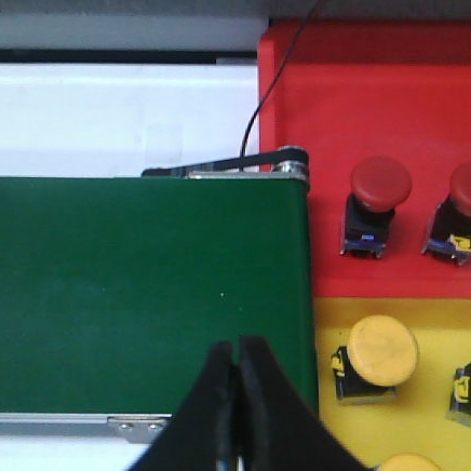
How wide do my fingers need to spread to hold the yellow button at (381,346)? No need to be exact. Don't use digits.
Thirty-six millimetres.
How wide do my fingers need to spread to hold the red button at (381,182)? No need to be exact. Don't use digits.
Thirty-seven millimetres.
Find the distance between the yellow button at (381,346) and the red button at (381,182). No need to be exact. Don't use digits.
One hundred five millimetres.
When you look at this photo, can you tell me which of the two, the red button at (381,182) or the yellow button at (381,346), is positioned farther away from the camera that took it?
The red button.
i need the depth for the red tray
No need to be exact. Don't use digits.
Four hundred seventy millimetres.
